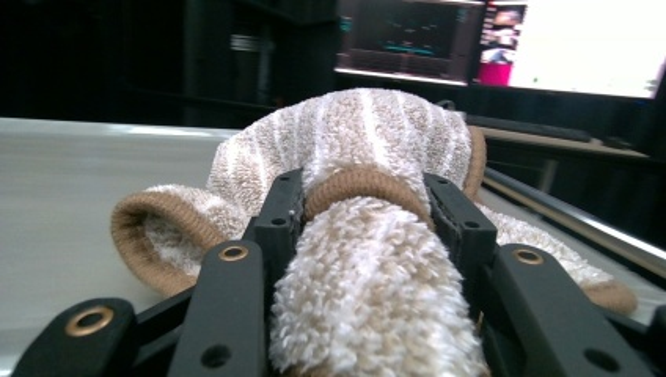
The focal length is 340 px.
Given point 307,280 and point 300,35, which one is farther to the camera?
point 300,35

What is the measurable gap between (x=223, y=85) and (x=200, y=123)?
0.224 meters

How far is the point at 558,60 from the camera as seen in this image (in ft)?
4.218

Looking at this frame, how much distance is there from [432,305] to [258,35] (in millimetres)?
2088

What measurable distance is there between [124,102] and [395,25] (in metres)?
1.161

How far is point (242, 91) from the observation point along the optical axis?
1.960m

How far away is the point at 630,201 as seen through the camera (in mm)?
1640

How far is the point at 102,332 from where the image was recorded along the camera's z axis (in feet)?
0.184

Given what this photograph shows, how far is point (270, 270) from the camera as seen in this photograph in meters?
0.080

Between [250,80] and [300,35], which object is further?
[250,80]

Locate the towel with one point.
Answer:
(369, 134)

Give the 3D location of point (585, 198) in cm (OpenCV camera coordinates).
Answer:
(125.7, 5.1, 168.4)

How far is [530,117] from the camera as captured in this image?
145.0 cm

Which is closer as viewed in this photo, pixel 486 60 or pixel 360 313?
pixel 360 313

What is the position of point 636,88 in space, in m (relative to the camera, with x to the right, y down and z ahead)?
(1.086, -0.356, 1.210)

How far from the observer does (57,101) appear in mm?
1242

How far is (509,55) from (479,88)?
172 mm

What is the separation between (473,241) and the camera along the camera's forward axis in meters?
0.080
